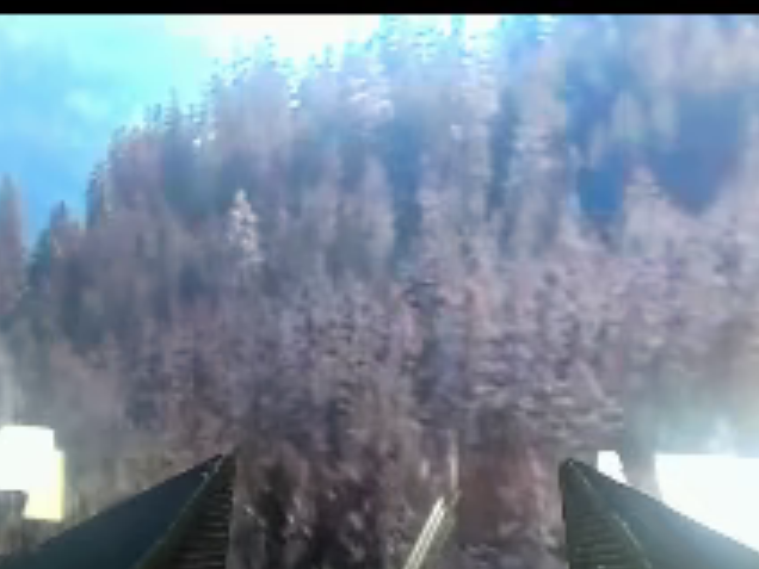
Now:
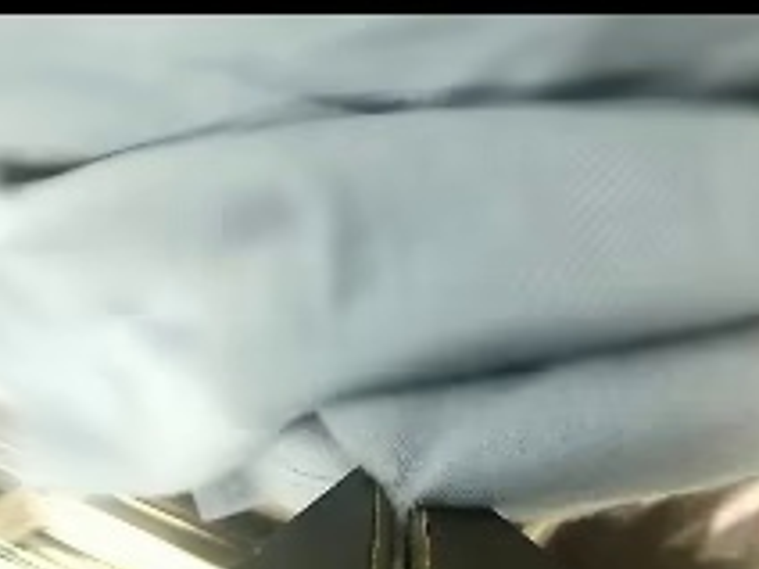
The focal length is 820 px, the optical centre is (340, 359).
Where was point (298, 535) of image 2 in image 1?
on the gripper
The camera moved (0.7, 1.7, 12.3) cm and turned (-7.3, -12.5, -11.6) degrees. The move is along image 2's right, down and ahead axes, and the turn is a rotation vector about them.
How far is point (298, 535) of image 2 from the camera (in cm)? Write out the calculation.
Match in image 1: it moves with the camera, so can't triangulate
Depth by eye ~ 12.7 cm
